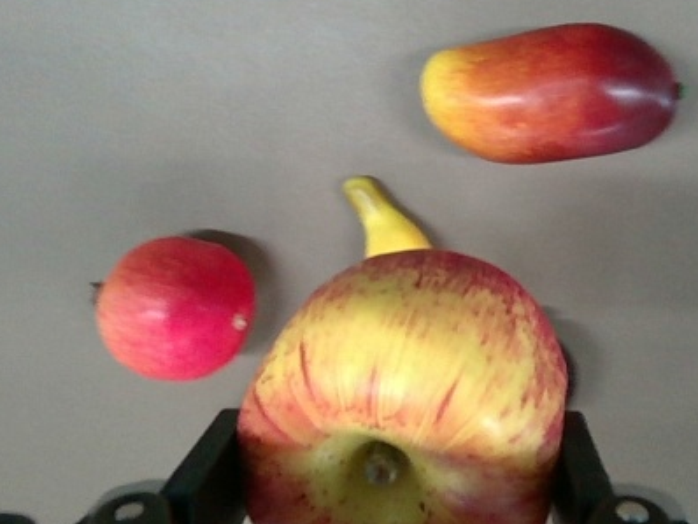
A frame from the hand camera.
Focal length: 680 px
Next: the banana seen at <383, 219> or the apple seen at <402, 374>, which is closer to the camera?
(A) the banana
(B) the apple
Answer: B
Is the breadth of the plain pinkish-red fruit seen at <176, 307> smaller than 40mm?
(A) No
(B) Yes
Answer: A
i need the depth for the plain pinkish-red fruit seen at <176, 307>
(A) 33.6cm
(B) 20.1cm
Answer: A
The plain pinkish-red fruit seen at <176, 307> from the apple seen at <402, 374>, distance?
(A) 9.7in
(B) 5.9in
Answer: A
